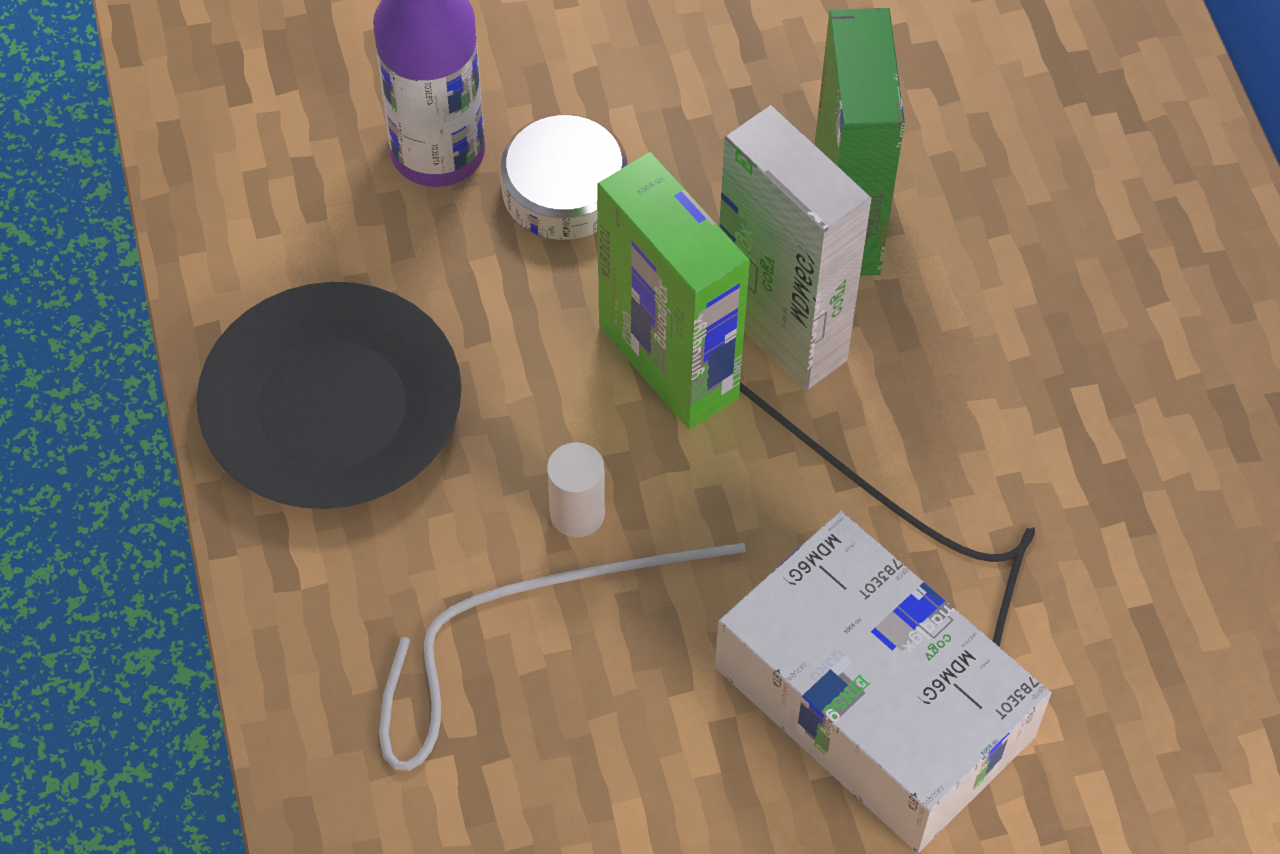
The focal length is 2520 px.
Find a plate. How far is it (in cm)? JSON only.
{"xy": [329, 395], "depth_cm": 162.4}
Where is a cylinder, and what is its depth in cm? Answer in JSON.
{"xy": [576, 489], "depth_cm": 152.8}
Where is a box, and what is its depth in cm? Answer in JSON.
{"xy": [671, 289], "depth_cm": 150.7}
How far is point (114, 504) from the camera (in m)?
2.317
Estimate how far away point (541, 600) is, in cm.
155.6
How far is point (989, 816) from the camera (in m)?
1.487
